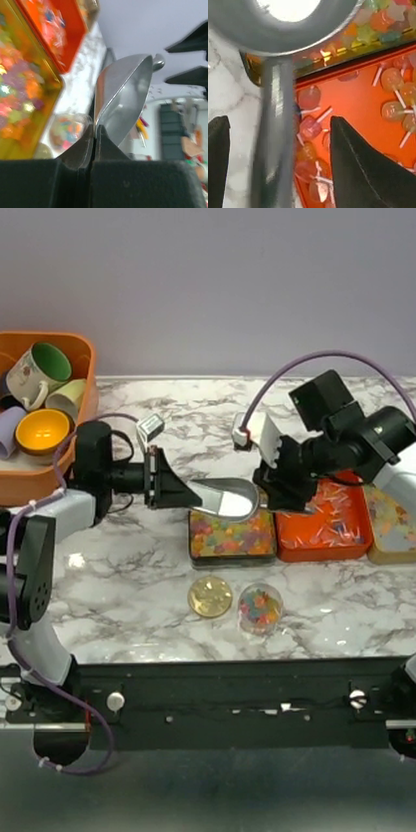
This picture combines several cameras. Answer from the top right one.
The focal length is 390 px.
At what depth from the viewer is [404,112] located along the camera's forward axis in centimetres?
39.4

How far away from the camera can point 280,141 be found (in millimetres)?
164

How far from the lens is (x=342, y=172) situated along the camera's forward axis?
11.3 cm

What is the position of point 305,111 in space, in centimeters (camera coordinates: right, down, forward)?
(-0.6, 0.6, 38.6)

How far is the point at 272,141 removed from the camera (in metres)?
0.16

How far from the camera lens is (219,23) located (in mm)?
171

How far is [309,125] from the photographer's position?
15.30 inches

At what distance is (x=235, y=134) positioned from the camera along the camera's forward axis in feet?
1.28

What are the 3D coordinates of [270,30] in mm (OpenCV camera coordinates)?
(-20, -35, 185)

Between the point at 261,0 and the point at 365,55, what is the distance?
0.559 ft

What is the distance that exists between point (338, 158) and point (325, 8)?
0.09 meters

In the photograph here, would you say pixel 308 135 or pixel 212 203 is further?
pixel 308 135

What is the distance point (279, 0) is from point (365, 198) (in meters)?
0.14

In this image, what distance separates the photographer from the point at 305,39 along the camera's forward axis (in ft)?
0.57

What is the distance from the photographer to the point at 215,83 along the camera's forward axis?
1.224ft

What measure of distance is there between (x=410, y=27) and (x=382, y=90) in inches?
2.68

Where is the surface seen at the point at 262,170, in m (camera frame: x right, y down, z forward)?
(-0.021, 0.027, 0.162)

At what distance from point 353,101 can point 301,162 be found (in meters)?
0.08

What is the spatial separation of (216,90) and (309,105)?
0.298 ft
